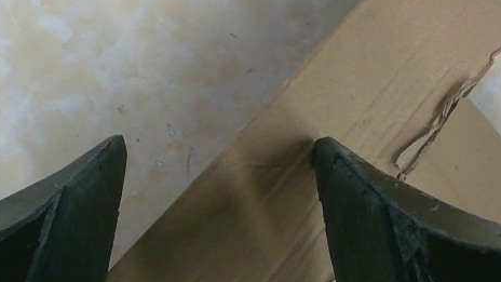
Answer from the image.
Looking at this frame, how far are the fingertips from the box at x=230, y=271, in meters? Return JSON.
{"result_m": 0.042}
